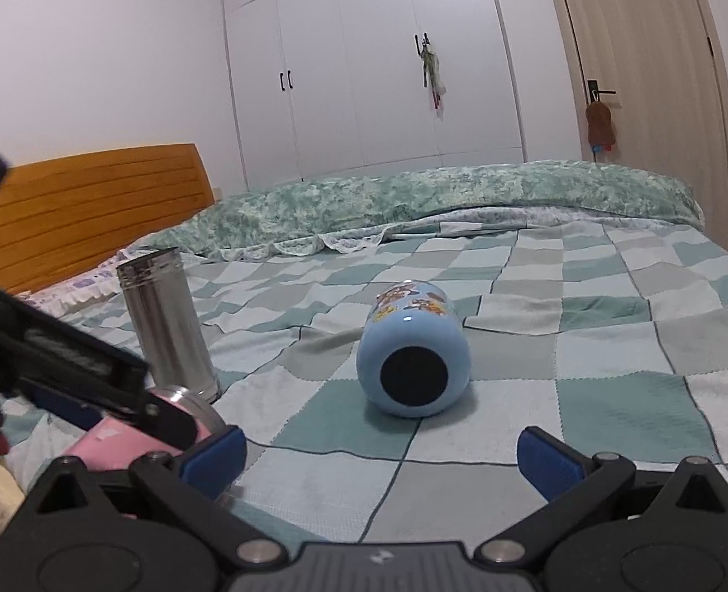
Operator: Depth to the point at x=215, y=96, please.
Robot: Measured from the camera, the point at x=215, y=96 is 231.0 cm away.
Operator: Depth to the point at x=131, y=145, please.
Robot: Measured from the camera, the point at x=131, y=145 is 176.3 cm away.
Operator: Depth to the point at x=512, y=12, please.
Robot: Measured from the camera, the point at x=512, y=12 is 168.6 cm away.
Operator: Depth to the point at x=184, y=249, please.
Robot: Measured from the camera, the point at x=184, y=249 is 131.9 cm away.
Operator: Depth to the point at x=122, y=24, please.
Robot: Measured from the camera, the point at x=122, y=24 is 158.1 cm away.
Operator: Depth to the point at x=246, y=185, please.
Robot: Measured from the camera, the point at x=246, y=185 is 259.4 cm away.
